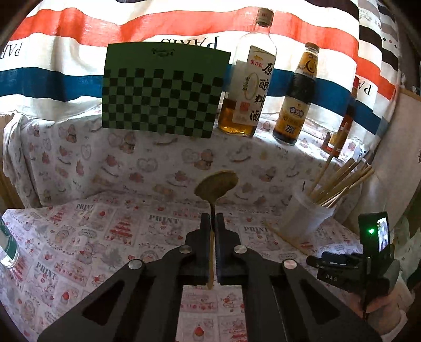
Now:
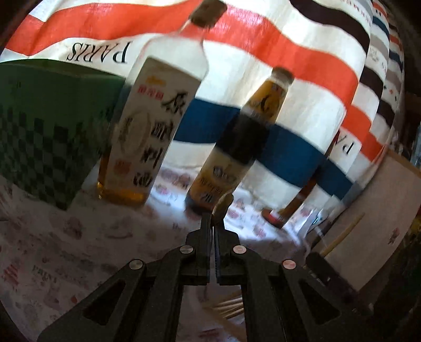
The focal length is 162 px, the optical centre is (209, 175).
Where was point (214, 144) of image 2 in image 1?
[284, 96]
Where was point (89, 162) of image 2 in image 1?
hidden
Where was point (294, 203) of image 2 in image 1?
[341, 135]
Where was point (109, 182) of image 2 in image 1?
[235, 117]
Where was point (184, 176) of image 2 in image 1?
[265, 123]
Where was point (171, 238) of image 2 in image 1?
[275, 156]
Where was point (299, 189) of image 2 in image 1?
[342, 117]
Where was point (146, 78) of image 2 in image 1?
[253, 56]
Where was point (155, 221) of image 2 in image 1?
[265, 143]
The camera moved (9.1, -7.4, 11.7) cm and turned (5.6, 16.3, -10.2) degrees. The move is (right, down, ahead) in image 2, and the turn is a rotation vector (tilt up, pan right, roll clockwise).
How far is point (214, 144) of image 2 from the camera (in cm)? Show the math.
In image 1: (284, 96)
Lens distortion: too large to triangulate
Depth ≈ 22.7 cm
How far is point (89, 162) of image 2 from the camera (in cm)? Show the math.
In image 1: hidden, so can't triangulate
Depth ≈ 15.6 cm
